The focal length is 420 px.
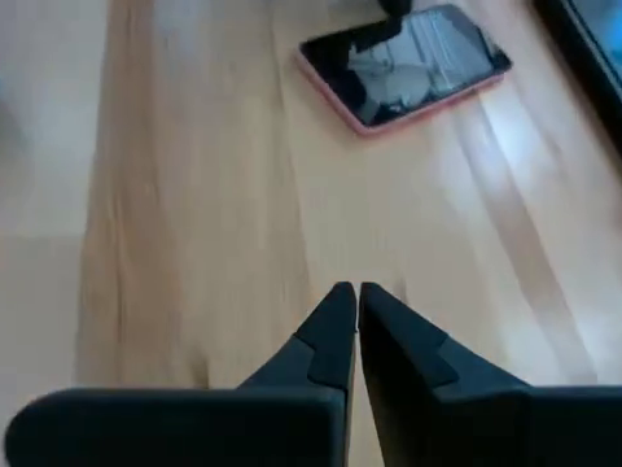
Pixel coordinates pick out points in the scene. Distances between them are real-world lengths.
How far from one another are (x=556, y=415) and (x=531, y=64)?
36.3 cm

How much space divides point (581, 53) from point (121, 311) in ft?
1.23

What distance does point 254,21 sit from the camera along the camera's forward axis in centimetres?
26.8

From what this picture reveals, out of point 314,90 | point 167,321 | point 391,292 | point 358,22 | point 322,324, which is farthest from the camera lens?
point 358,22

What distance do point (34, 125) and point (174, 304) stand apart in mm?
109

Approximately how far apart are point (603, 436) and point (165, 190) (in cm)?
19.2

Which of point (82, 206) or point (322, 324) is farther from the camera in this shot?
point (82, 206)

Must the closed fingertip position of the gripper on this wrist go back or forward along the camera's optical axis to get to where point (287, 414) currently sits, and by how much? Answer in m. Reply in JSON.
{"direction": "back", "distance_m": 0.075}

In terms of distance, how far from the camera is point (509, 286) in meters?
0.22

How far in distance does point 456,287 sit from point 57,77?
226 mm

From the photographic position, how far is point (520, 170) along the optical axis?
10.40 inches

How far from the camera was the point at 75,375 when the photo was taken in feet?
0.51

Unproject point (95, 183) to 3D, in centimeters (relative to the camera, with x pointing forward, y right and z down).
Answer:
(19.1, -9.6, -2.2)

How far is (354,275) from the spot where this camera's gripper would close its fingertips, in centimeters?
9.2

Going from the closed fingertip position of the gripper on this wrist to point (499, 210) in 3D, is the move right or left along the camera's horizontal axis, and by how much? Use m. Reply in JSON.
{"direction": "right", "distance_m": 0.096}

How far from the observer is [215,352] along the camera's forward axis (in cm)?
17.0

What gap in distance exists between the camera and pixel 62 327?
0.16 metres

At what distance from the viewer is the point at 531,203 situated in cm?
25.3

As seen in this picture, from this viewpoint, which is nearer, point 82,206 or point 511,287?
point 82,206

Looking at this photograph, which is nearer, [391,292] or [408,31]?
[391,292]

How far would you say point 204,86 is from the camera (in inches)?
9.18

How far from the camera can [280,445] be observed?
0.113ft

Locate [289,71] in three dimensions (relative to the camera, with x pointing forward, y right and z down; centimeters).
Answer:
(25.5, -1.3, -9.7)

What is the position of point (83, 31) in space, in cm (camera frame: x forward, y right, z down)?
(23.0, -12.2, -10.9)

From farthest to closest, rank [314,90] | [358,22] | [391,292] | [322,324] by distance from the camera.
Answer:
[358,22]
[314,90]
[391,292]
[322,324]

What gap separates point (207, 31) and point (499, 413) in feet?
0.88

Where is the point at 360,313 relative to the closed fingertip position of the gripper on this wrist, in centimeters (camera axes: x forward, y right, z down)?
(-1.8, -0.4, -0.2)
